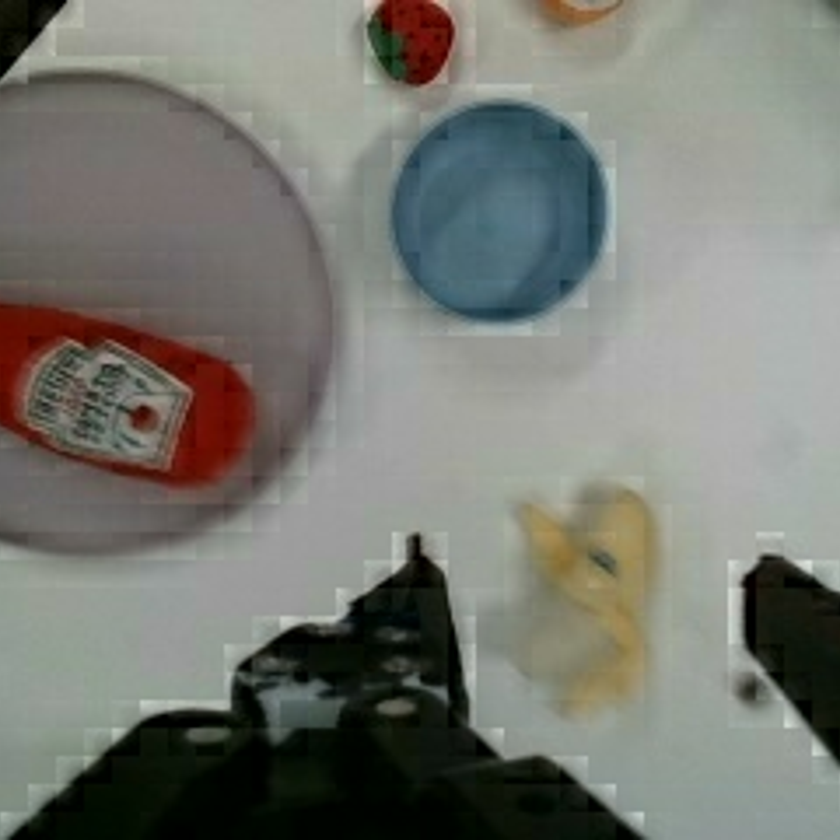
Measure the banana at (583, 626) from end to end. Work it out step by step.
True size: about 12.0 cm
Endpoints: (580, 716), (588, 488)
Apparent size = sqrt((588 - 580)^2 + (716 - 488)^2) = 228 px
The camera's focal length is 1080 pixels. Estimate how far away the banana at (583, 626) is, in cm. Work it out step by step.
Distance from the camera = focal length * true size / apparent size = 1080 * 12.0 / 228 = 56.8 cm
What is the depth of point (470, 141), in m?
0.565
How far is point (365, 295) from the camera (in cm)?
56.9
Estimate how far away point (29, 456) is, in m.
0.565
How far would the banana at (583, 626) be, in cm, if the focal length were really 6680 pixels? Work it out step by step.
Distance from the camera = focal length * true size / apparent size = 6680 * 12.0 / 228 = 351.6 cm
